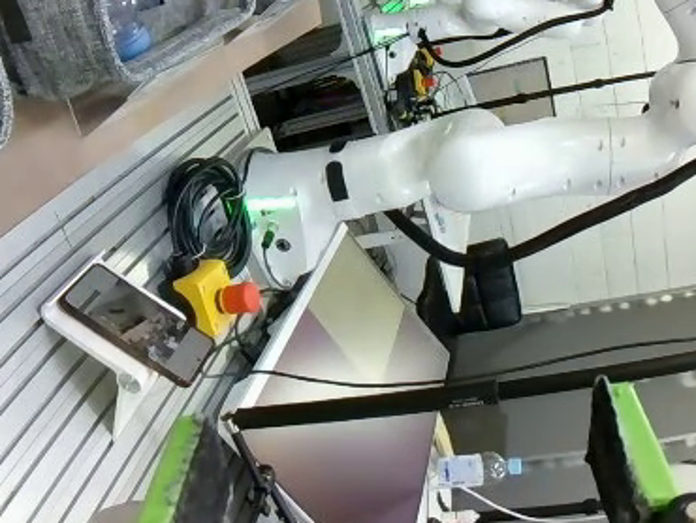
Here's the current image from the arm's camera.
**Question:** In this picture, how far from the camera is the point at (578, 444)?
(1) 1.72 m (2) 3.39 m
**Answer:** 2

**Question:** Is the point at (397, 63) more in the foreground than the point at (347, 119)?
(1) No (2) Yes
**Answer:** 2

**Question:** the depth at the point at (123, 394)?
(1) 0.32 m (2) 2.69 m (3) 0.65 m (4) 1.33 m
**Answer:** 3

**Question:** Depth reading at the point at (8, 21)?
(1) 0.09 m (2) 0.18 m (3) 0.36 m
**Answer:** 3

